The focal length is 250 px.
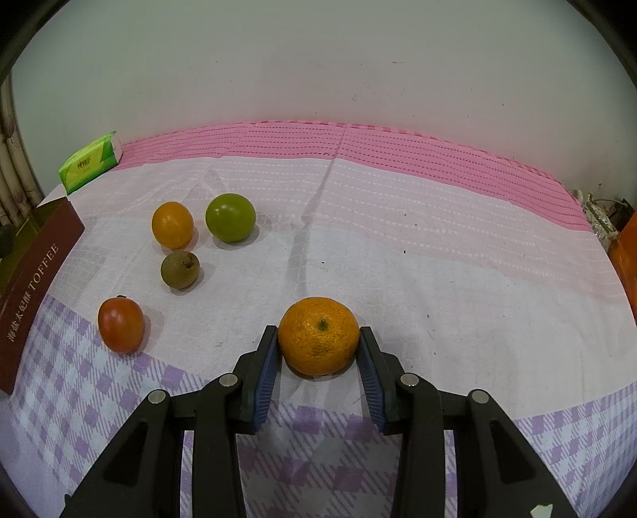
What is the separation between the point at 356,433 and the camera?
94mm

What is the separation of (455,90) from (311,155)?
0.27 m

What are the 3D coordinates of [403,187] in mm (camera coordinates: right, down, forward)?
(85, -81, 226)

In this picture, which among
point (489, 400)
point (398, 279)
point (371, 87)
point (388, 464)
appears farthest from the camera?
point (371, 87)

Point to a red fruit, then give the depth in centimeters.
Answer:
(121, 324), 10.2 centimeters

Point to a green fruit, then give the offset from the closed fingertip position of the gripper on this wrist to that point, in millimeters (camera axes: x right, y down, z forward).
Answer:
[230, 217], offset (-60, -71, 26)

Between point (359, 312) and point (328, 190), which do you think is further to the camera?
point (328, 190)

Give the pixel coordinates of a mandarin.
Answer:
[318,338]

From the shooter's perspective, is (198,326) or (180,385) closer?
(180,385)

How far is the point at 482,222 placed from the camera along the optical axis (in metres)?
0.20

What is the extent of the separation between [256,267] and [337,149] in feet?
0.66

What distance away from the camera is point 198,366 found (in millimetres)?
115

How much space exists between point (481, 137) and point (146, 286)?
501 mm

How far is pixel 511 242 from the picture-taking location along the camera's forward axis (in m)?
0.18

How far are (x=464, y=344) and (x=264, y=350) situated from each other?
11.3 centimetres

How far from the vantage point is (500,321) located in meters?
0.13

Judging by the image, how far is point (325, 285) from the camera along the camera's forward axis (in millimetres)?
150

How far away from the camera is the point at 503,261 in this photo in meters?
0.17

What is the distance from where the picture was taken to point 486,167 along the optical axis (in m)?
0.28

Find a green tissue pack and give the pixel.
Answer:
(89, 163)

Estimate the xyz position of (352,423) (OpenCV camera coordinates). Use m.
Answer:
(0.016, 0.072, 0.098)

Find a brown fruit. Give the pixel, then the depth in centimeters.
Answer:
(180, 269), 13.5 centimeters
